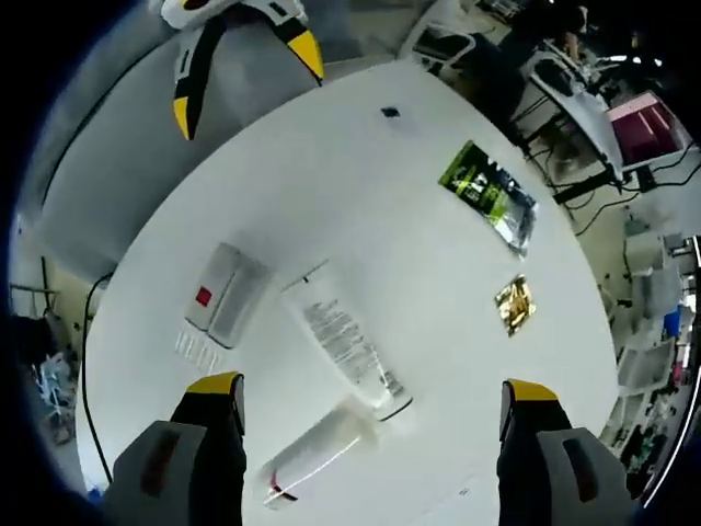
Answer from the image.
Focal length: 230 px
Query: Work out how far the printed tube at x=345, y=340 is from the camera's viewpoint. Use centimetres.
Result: 20.3
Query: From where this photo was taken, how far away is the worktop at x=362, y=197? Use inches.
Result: 9.3
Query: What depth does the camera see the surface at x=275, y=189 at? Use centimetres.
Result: 22.2
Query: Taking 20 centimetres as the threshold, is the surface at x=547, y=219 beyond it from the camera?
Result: yes
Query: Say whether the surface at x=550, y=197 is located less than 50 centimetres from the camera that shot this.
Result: yes
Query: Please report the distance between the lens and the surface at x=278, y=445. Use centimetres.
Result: 19.0
